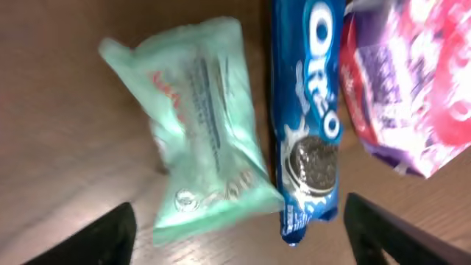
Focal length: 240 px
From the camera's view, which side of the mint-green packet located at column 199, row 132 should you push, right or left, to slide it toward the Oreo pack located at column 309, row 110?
left
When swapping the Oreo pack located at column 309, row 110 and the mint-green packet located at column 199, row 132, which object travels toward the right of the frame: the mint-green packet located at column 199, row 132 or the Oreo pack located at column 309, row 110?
the mint-green packet
